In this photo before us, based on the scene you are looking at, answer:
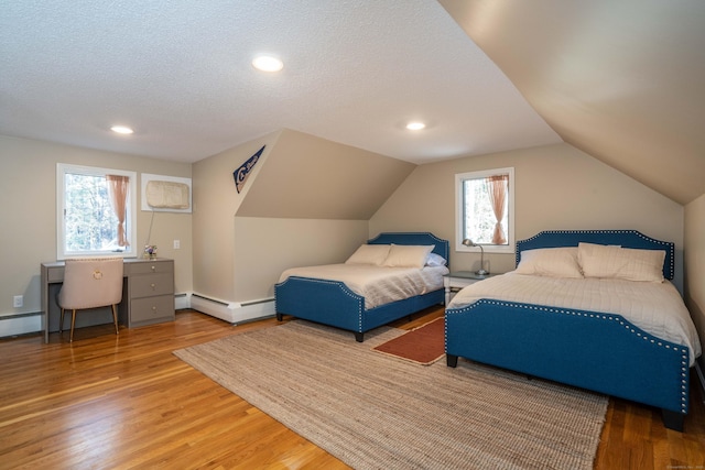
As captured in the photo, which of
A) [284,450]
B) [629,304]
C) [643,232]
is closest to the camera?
[284,450]

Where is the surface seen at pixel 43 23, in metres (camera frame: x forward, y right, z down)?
(1.65, -1.52, -1.04)

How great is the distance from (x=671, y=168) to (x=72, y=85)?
4.12 m

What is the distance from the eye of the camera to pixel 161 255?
4.61 metres

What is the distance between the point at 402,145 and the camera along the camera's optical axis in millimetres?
4074

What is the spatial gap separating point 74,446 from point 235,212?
2631 millimetres

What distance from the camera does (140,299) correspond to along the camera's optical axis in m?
4.00

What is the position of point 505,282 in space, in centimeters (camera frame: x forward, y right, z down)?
(291, 132, 41)

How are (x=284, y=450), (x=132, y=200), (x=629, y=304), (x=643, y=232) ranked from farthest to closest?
(x=132, y=200)
(x=643, y=232)
(x=629, y=304)
(x=284, y=450)

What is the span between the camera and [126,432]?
6.15 feet

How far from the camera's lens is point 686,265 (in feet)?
10.0

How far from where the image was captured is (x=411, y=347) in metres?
3.18

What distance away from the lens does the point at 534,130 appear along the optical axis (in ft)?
11.2

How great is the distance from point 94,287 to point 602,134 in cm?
481

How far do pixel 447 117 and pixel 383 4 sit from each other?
65.6 inches

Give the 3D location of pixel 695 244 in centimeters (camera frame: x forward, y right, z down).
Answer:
(258, 264, 8)

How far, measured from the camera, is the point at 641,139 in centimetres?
200

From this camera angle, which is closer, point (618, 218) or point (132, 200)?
point (618, 218)

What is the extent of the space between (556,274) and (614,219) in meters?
1.01

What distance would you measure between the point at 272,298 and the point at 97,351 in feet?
6.16

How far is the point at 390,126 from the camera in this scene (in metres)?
3.30

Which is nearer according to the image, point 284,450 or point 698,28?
point 698,28

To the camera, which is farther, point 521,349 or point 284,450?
point 521,349
